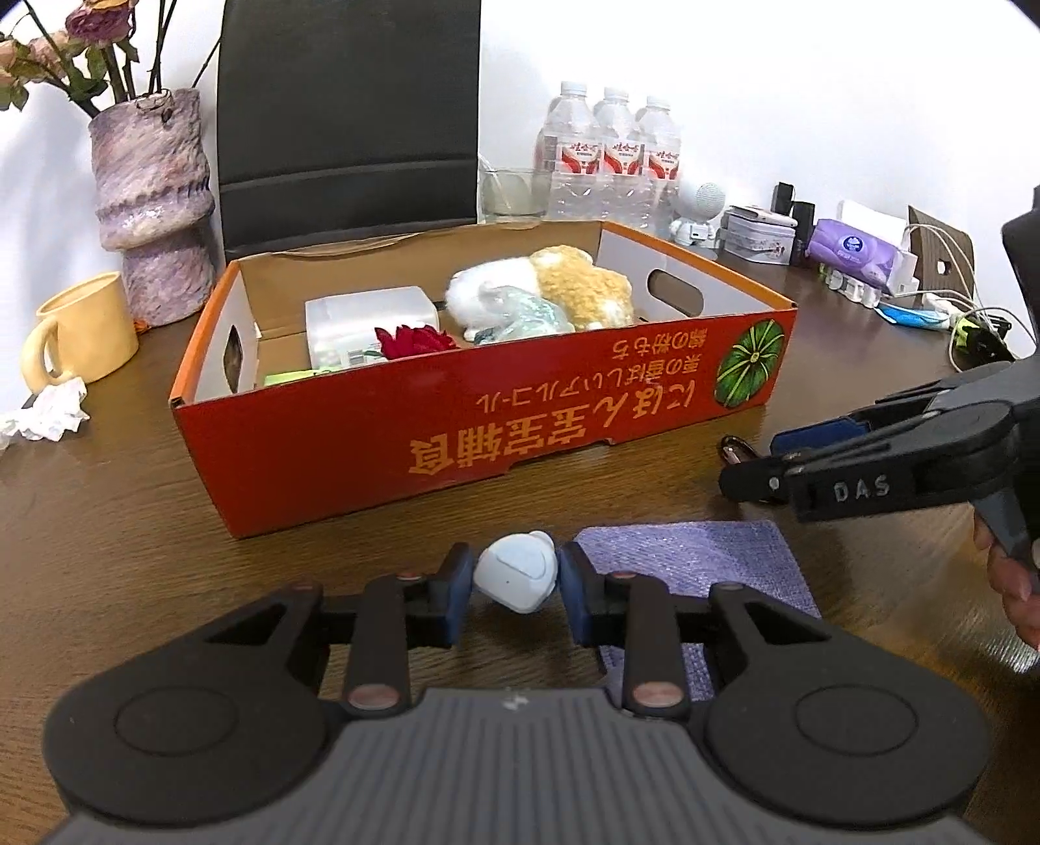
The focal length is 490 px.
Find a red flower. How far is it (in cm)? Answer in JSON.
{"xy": [409, 341], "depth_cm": 23.5}
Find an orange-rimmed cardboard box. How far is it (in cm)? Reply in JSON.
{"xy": [319, 447], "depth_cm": 17.9}
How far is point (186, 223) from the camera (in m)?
0.36
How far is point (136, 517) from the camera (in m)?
0.19
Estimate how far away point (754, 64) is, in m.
0.54
